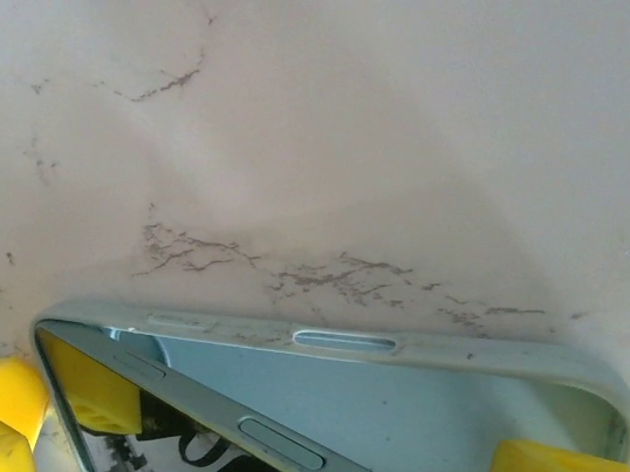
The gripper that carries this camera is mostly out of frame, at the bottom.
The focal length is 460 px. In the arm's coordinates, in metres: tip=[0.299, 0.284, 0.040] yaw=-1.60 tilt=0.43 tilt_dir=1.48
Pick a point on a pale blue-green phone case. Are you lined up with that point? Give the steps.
Pale blue-green phone case: pixel (354, 341)
Where the gripper would land: (309, 389)
Error right in the picture ≈ 0.010 m
Error up in the picture ≈ 0.017 m
Picture right, in the arm's axes = (cos(yaw), sin(yaw)) = (cos(-1.60), sin(-1.60)) = (-0.029, -1.000)
Picture up, in the arm's axes = (-sin(yaw), cos(yaw)) = (1.000, -0.029)
Move = error right × picture right + error up × picture up = 0.010 × (-0.029, -1.000) + 0.017 × (1.000, -0.029) = (0.017, -0.010) m
New position = tip + move = (0.299, 0.284) + (0.017, -0.010) = (0.316, 0.274) m
Distance to move = √(0.017² + (-0.010)²) = 0.01972 m
Lined up (within 0.02 m)? 0.01972 < 0.02, so yes
